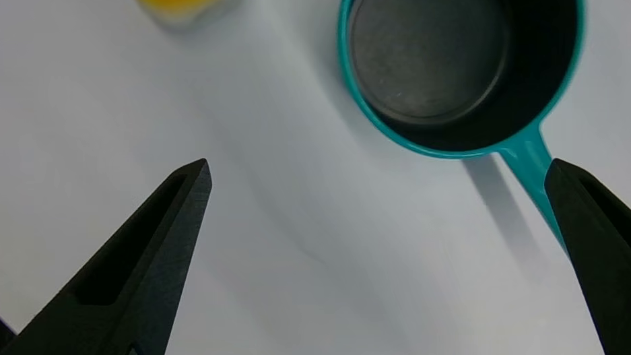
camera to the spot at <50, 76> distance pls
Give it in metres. 0.250 metres
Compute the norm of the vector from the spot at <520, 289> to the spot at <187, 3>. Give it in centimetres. 28.8 centimetres
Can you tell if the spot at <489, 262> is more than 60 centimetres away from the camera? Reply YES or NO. NO
